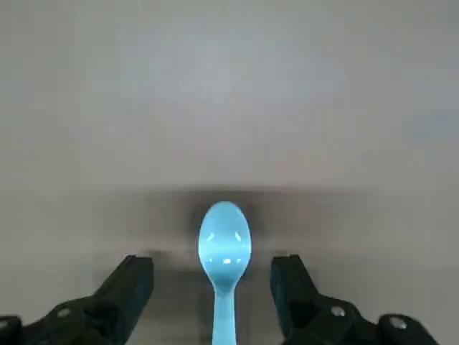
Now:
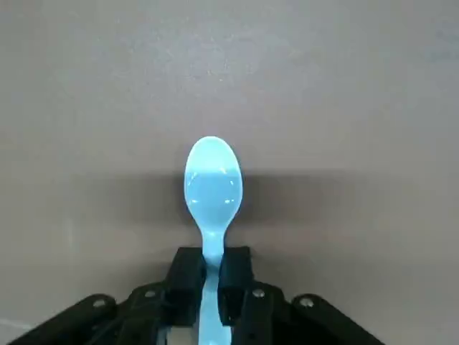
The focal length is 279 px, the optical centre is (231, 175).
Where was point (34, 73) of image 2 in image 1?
[69, 152]
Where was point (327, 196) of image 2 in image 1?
[319, 258]
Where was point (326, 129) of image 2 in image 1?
[318, 201]
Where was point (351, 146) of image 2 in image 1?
[339, 215]
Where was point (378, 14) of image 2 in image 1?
[359, 108]
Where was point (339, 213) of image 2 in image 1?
[330, 273]
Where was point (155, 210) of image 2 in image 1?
[168, 268]
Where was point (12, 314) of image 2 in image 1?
out of view
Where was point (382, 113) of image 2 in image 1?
[365, 187]
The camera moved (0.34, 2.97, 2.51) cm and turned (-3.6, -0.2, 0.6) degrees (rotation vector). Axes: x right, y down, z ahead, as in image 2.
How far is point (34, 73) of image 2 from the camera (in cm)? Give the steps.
Same point in image 1: (69, 152)
Lens distortion: small
Corrected for the turn = (69, 152) rotated by (3.6, 0.2, -0.6) degrees = (69, 136)
Shift in y = 136 - 73 = 63 px
Pixels from centre = 136 - 175 = -39 px
Depth = (focal length * move down - pixels from centre * move ahead) / shift = (279 * 2.97 - (-39) * 2.51) / 63 = (828.63 - (-97.89)) / 63 = 926.52 / 63 = 14.7 cm
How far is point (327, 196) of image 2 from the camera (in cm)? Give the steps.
Same point in image 1: (319, 258)
Lens distortion: small
Corrected for the turn = (319, 258) rotated by (3.6, 0.2, -0.6) degrees = (319, 238)
Shift in y = 238 - 196 = 42 px
Pixels from centre = 238 - 175 = 63 px
Depth = (focal length * move down - pixels from centre * move ahead) / shift = (279 * 2.97 - 63 * 2.51) / 42 = (828.63 - 158.13) / 42 = 670.5 / 42 = 16.0 cm
